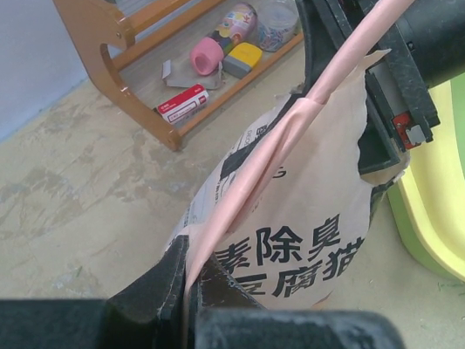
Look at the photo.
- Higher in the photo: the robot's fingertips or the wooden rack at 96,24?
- The wooden rack at 96,24 is higher in the photo.
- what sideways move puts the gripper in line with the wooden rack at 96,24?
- Approximately 11.0cm left.
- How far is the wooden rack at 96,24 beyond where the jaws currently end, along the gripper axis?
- Approx. 28.0cm.
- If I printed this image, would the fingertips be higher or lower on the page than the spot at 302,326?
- The fingertips are higher in the image.
